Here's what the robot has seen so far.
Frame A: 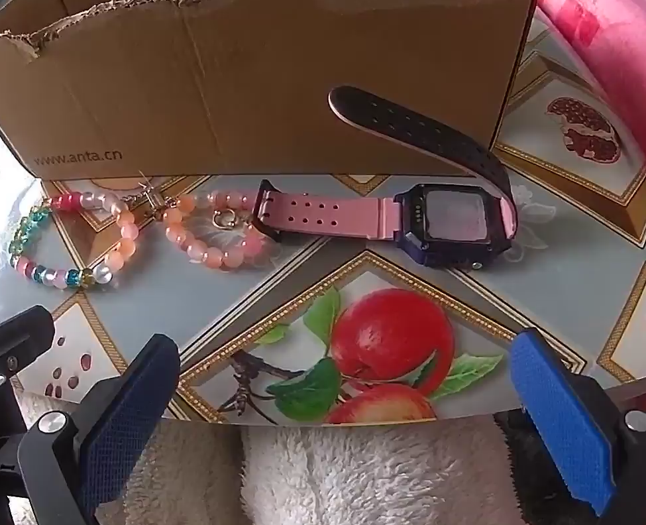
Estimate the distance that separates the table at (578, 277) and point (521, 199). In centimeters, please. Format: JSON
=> {"estimate_cm": 5.1}
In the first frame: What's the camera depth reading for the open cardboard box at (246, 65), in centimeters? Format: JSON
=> {"estimate_cm": 15.5}
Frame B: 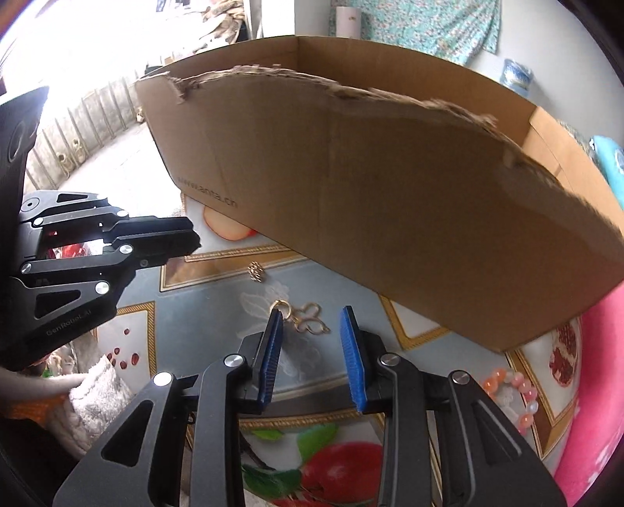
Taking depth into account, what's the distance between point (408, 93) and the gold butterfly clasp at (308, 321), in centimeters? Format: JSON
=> {"estimate_cm": 25.7}
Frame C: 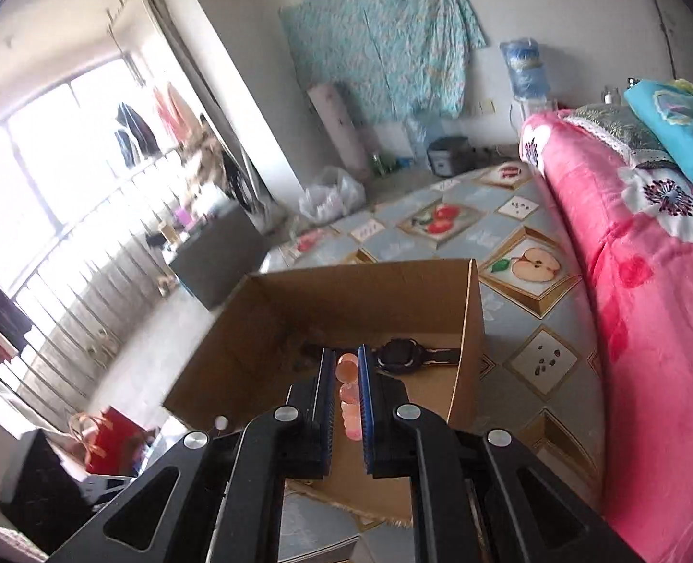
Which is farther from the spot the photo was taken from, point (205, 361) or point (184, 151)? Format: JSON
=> {"estimate": "point (184, 151)"}
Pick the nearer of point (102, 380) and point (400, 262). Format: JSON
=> {"estimate": "point (400, 262)"}
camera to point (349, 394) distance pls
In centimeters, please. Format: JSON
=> {"estimate_cm": 11.7}
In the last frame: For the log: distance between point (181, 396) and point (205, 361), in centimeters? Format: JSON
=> {"estimate_cm": 5.6}
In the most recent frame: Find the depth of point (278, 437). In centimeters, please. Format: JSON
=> {"estimate_cm": 7.0}
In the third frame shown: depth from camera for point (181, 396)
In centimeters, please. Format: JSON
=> {"estimate_cm": 28.8}
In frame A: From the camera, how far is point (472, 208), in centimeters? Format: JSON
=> {"estimate_cm": 17.9}
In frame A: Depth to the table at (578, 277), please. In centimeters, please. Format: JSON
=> {"estimate_cm": 16.6}
